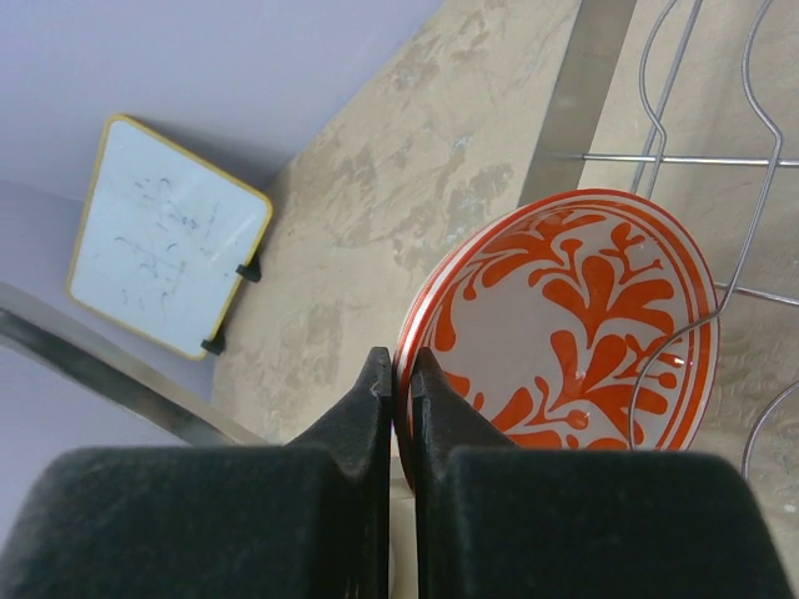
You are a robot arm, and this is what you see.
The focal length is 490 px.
Input: To bring the bowl at column 542, row 317 over to the wood-framed whiteboard at column 170, row 225, does the robot need to move it down or up in the image?
Output: up
Input: Toward the wood-framed whiteboard at column 170, row 225: must the bowl at column 542, row 317 shift left or right in the frame?
Output: left
Input: Is the wood-framed whiteboard at column 170, row 225 under 33 centimeters wide? Return a boolean.
Output: True
Input: Please say whether the wood-framed whiteboard at column 170, row 225 appears left or right of the dish rack at column 564, row 152 in the photo.
Output: left
